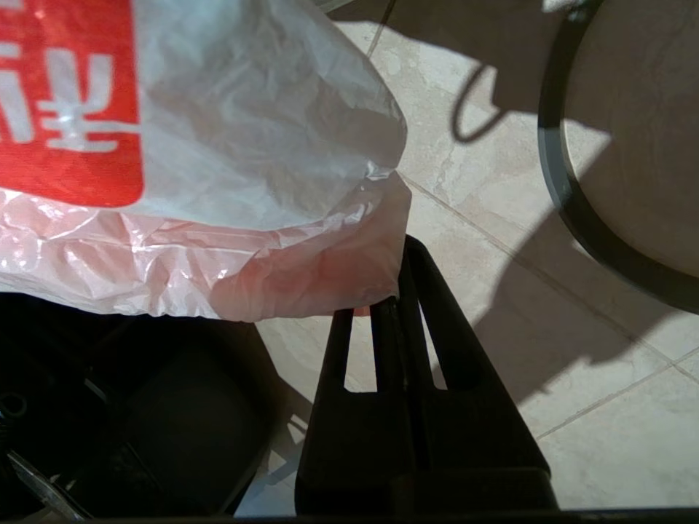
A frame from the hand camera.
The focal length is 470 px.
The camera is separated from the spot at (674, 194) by 28.4 centimetres.
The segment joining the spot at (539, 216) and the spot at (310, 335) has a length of 28.8 centimetres.
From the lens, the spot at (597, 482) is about 44.0 centimetres away.
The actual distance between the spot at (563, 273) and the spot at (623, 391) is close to 11.8 centimetres.
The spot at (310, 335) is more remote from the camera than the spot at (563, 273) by 18.2 centimetres.
